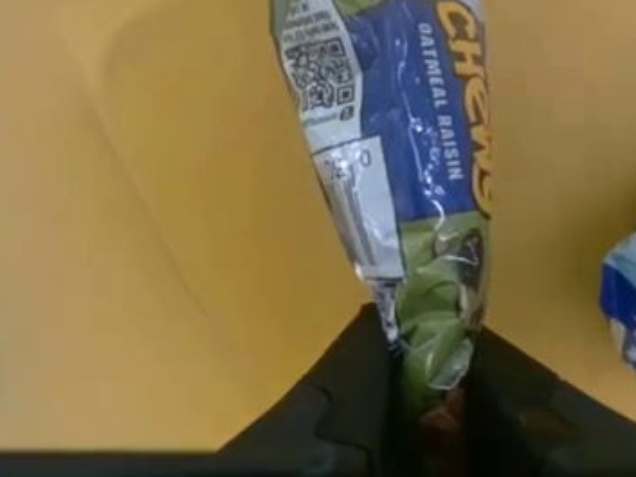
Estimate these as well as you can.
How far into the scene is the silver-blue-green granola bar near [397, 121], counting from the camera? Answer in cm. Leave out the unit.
8.0
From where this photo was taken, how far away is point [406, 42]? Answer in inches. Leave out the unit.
3.1
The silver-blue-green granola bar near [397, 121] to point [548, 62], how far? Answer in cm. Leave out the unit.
5.2
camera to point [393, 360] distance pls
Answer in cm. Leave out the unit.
8.4
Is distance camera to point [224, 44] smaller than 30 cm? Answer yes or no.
Yes
